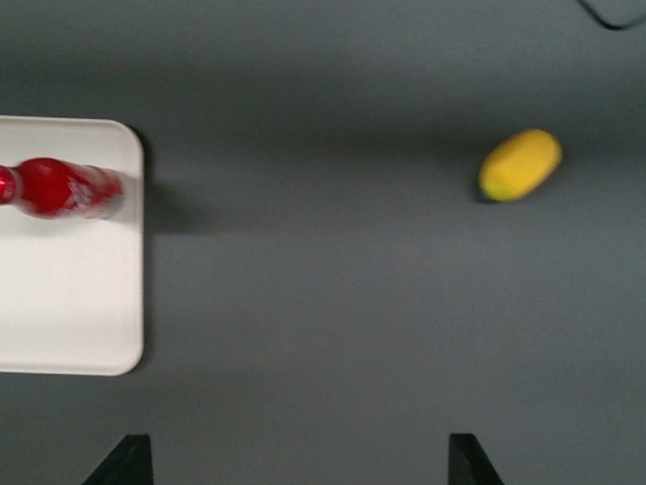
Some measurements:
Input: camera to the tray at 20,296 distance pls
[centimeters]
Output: 53.5
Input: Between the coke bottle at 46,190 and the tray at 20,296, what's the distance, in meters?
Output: 0.197
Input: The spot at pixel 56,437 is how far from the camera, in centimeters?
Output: 54.3
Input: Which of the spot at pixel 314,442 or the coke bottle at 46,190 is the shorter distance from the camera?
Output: coke bottle at 46,190
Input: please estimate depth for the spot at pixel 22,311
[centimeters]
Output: 53.6
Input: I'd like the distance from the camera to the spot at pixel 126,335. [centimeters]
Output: 53.8
